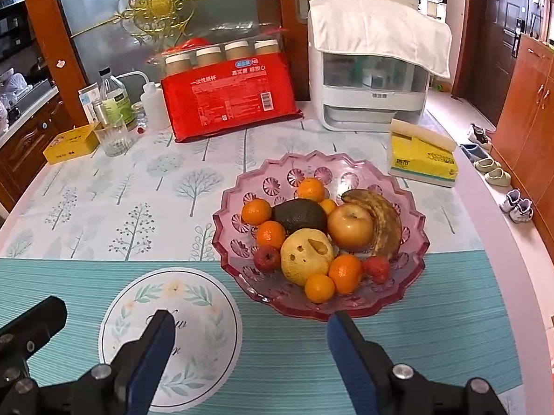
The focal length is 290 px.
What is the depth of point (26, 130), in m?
1.187
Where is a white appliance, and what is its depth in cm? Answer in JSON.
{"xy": [371, 96], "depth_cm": 48.4}
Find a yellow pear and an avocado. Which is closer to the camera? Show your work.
Yellow pear: pixel (306, 257), depth: about 31.7 cm
Avocado: pixel (299, 215), depth: about 37.4 cm
Compare the depths: 31.7 < 37.4
Closer: yellow pear
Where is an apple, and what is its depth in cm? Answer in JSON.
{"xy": [350, 227], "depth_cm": 34.8}
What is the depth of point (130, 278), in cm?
40.7
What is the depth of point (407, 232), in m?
0.338
